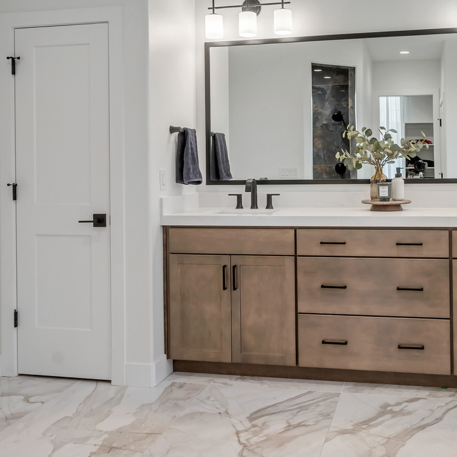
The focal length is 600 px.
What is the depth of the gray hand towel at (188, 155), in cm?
331.8
